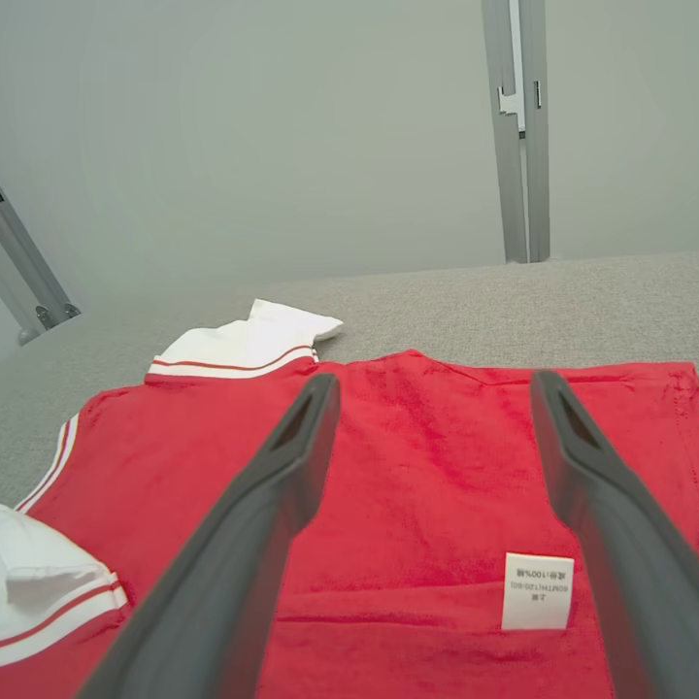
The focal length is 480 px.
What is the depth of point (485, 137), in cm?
70.8
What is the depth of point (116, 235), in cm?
93.5
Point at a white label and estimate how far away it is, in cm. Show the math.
Location: (537, 590)
Edges: (504, 591), (571, 595)
Apparent size = sqrt((571 - 504)^2 + (595 - 591)^2) = 67 px
Real size: about 2.6 cm
Distance from the camera = focal length * real size / apparent size = 480 * 2.6 / 67 = 18.6 cm
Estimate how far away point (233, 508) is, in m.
0.073
